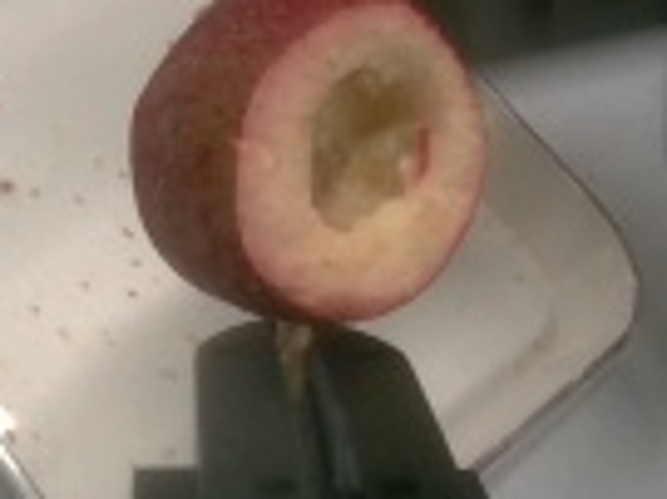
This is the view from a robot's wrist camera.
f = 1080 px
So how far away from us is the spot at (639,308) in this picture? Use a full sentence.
Relative to the camera, the spot at (639,308) sits at a depth of 264 millimetres.
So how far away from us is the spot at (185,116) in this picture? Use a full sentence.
Relative to the camera, the spot at (185,116) sits at a depth of 87 millimetres.
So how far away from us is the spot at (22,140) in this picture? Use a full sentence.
Relative to the camera, the spot at (22,140) sits at a depth of 192 millimetres.
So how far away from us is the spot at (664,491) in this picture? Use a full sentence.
Relative to the camera, the spot at (664,491) sits at a depth of 228 millimetres.
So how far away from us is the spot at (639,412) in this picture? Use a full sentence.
Relative to the camera, the spot at (639,412) sits at a depth of 240 millimetres.
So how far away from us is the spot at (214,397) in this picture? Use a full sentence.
Relative to the camera, the spot at (214,397) sits at a depth of 95 millimetres.
